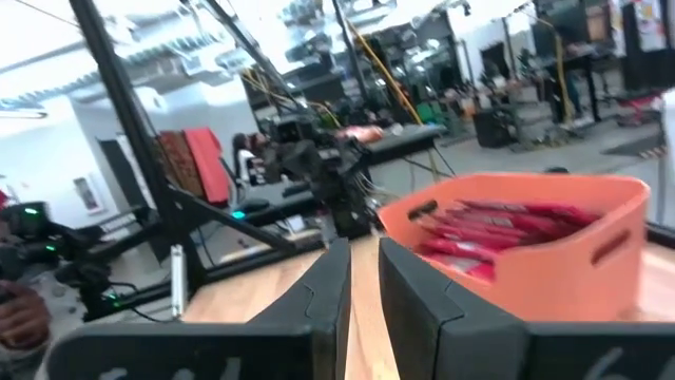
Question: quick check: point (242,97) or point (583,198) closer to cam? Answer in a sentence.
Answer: Point (583,198) is closer.

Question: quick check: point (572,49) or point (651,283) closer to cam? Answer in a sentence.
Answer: Point (651,283) is closer.

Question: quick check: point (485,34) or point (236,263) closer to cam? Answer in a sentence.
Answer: Point (236,263) is closer.

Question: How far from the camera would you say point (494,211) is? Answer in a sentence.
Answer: I'd estimate 39.6 centimeters.

